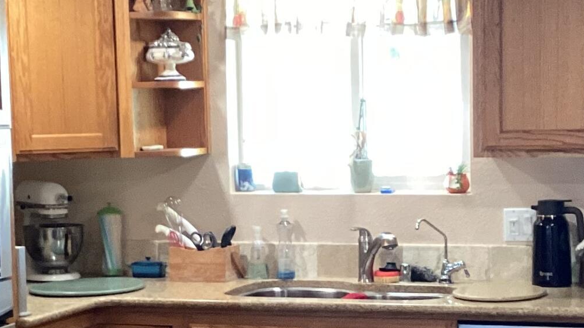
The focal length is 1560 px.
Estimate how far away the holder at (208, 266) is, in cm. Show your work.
Edge pixels: (167, 263), (240, 263)
True span ≈ 26.1 cm
Apparent span = 240 − 167 = 73 px
Distance = focal length × true span / apparent span = 1560 × 26.1 / 73 = 557.8 cm
